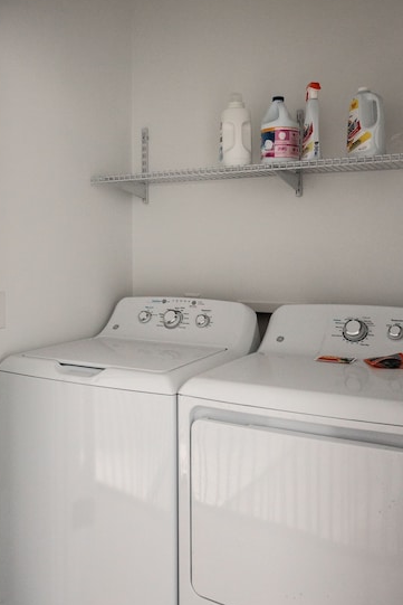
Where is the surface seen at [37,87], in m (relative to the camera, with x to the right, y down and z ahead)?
(-0.60, -0.78, 2.19)

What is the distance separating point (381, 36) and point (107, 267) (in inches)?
54.6

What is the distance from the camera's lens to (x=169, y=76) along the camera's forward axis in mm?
2645

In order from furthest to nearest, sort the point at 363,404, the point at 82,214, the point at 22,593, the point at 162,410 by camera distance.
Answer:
1. the point at 82,214
2. the point at 22,593
3. the point at 162,410
4. the point at 363,404

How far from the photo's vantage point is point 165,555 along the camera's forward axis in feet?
5.63

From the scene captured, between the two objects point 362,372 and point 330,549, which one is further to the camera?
point 362,372

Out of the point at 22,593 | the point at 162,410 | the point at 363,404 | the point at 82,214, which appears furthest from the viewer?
the point at 82,214

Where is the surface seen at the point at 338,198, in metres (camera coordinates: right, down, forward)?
(0.51, -0.39, 2.27)

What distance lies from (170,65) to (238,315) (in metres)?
1.20

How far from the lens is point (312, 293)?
234 cm

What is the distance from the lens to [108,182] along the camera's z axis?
2490mm

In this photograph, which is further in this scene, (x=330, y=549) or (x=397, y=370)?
(x=397, y=370)

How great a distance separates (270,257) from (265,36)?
88 centimetres

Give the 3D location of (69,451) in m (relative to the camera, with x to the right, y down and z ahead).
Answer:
(-0.40, 0.45, 1.88)

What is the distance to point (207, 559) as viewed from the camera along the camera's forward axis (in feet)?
5.40

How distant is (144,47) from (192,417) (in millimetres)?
1806

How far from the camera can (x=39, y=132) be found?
221 cm

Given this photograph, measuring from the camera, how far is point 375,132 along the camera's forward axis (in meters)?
1.90

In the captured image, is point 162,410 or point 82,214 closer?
point 162,410

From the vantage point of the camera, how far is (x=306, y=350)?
2068 mm

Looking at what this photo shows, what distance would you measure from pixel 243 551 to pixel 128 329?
1110mm

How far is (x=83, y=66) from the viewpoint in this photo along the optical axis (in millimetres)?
2415

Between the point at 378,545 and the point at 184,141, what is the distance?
5.93ft
